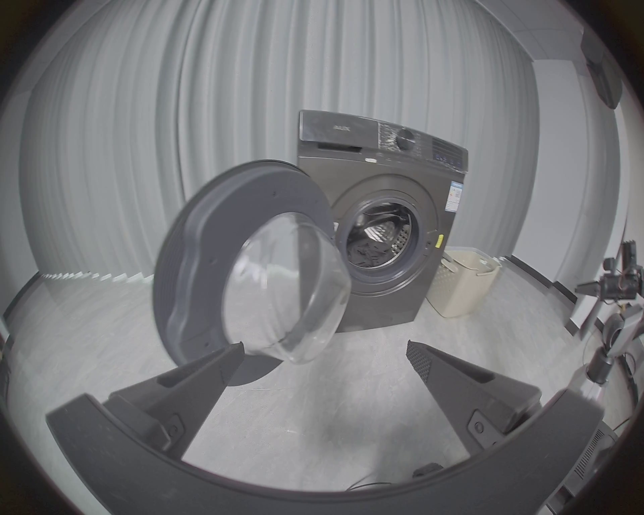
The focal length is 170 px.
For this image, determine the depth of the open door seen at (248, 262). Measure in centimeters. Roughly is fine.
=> 22 centimeters
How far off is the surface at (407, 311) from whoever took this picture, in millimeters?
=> 768 millimeters
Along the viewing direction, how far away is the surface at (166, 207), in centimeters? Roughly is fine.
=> 80 centimeters
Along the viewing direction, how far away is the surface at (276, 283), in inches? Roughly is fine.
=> 9 inches
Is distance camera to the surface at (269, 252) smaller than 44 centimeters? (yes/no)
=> Yes
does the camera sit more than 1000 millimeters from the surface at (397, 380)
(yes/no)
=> No
